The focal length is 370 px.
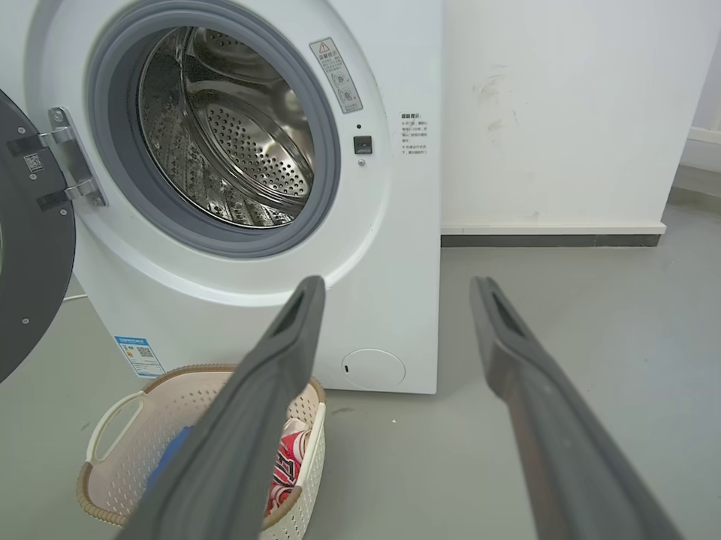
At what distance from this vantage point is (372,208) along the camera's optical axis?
50.4 cm

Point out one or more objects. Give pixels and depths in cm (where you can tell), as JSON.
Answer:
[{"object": "white laundry basket", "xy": [131, 406]}, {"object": "white washing machine", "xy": [393, 248], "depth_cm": 51.3}]

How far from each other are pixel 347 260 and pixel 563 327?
572 millimetres

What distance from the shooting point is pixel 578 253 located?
1.06 meters

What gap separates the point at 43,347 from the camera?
954 mm

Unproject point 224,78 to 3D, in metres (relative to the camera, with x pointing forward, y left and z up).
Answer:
(0.803, 0.289, 0.408)

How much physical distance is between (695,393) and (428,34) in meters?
0.78

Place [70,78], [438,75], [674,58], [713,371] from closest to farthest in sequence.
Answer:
[438,75], [70,78], [713,371], [674,58]

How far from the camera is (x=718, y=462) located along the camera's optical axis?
0.53 m

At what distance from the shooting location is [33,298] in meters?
0.51

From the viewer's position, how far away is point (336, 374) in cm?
68.2

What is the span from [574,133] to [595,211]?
24.2cm

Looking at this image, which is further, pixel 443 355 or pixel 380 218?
pixel 443 355

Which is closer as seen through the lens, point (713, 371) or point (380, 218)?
point (380, 218)

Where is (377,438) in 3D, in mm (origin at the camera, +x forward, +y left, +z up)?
(649, -29, -293)

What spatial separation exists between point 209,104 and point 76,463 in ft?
2.42

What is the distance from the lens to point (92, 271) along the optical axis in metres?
0.64

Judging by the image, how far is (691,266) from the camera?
94.6cm
